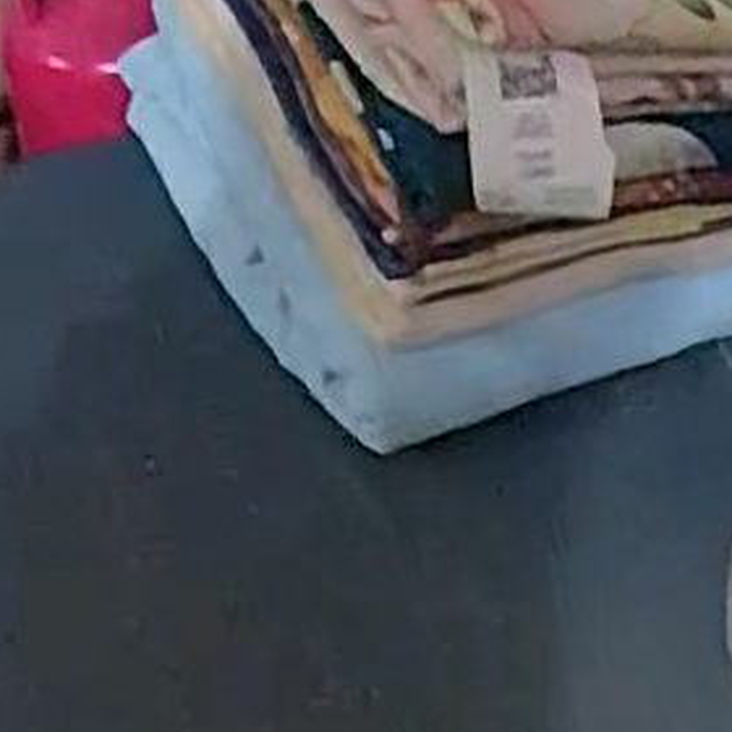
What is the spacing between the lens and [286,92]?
0.80 metres

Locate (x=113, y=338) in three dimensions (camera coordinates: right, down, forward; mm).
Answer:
(-142, -16, 860)

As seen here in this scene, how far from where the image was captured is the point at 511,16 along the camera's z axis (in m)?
0.63

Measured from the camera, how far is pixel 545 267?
2.441 feet

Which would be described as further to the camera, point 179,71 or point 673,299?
point 179,71

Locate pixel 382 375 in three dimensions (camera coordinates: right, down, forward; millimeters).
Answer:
(9, 4, 729)

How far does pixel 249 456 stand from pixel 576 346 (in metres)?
0.19

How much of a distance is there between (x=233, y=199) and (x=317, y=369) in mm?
138

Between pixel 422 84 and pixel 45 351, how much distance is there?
310mm

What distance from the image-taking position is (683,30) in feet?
2.15

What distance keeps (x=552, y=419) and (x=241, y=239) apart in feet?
0.66

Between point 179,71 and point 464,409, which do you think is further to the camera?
point 179,71

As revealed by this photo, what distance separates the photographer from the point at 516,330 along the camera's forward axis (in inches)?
29.03

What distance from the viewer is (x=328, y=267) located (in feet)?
2.49

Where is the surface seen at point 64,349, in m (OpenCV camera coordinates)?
(-0.171, -0.010, 0.869)

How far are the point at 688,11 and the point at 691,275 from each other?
177 mm

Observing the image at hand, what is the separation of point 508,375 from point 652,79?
6.76 inches

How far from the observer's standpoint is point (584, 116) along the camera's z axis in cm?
61.4

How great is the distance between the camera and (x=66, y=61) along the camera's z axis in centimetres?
180.0

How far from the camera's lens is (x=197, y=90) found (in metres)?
0.88

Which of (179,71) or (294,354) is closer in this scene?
(294,354)
